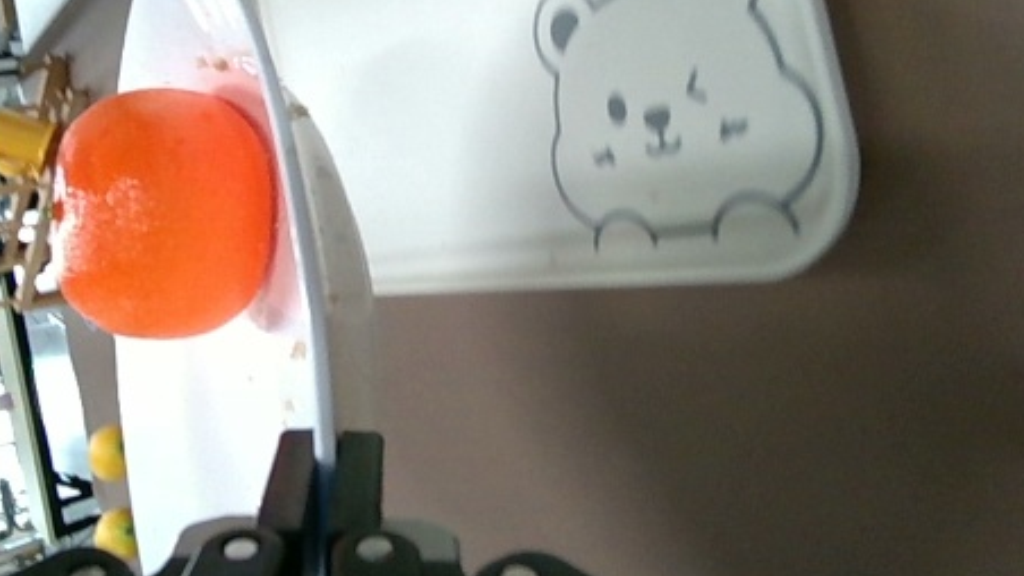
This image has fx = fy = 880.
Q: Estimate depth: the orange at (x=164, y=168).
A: Around 8.5 inches.
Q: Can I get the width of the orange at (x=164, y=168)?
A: Around 2.1 inches.
